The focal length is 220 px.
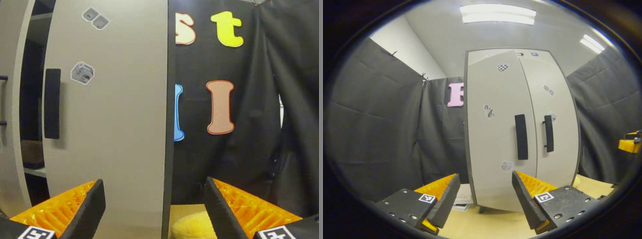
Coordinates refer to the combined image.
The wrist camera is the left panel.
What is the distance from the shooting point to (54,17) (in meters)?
0.322

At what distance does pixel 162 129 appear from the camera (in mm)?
376

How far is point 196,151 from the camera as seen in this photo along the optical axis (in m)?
1.076

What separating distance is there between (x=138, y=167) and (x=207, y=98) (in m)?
0.787

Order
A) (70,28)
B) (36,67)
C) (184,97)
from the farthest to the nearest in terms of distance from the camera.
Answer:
(184,97) > (36,67) > (70,28)

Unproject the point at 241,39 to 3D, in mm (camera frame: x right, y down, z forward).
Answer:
(496, -535, 1107)

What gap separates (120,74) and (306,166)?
3.082 feet

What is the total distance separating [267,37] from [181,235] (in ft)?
4.053

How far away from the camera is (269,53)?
1.066m

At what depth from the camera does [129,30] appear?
0.353m

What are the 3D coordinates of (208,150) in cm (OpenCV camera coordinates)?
(25.8, 19.0, 107.6)

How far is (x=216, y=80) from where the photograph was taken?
1.077 m

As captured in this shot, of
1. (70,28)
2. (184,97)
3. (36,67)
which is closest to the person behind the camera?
(70,28)

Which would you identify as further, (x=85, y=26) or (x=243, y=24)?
(x=243, y=24)

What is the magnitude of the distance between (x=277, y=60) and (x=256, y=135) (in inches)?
19.09

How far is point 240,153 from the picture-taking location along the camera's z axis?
107.3 centimetres

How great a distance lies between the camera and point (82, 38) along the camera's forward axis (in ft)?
1.106

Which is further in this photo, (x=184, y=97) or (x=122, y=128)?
(x=184, y=97)

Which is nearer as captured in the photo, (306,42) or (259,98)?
(306,42)

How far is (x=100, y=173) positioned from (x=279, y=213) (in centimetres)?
32.3

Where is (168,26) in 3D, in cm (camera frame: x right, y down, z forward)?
(1.7, -20.2, 36.7)

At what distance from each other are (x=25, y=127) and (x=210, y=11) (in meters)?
1.191

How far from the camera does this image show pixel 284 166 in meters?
0.938
